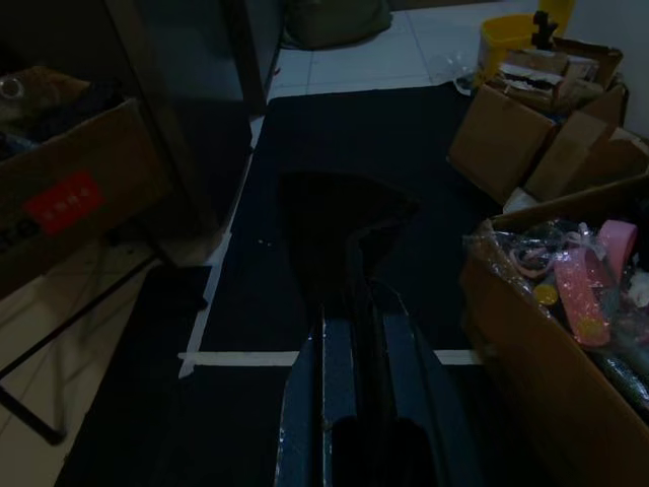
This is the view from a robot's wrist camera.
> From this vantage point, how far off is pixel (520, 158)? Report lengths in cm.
~98.7 centimetres
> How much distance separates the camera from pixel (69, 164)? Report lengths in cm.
~60.2 centimetres
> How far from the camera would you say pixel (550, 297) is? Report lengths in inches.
~21.8 inches
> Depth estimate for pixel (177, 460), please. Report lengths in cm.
~80.1 centimetres
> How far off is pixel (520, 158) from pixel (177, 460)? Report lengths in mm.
~987 millimetres
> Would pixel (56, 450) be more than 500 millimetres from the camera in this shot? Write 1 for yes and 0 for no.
1
